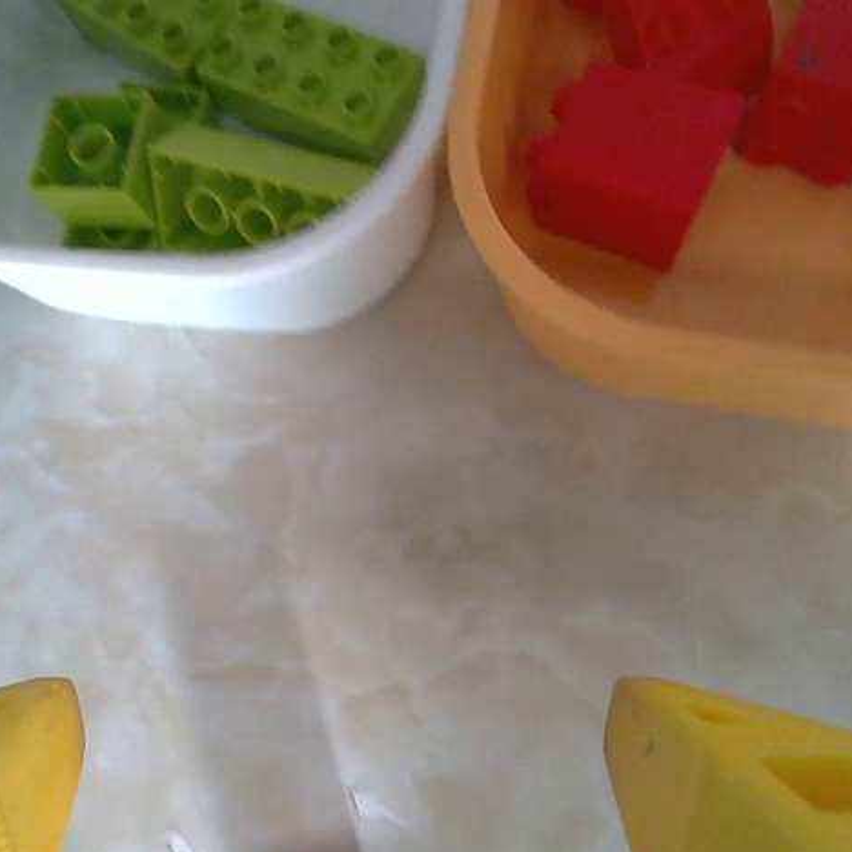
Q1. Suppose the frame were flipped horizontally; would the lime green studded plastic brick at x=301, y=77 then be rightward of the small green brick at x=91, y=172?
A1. no

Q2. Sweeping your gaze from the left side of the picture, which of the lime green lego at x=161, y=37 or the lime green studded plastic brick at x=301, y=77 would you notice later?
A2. the lime green studded plastic brick

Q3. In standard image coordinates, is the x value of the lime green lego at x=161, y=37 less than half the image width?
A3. yes

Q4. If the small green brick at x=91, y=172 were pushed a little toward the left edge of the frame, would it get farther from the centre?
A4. yes

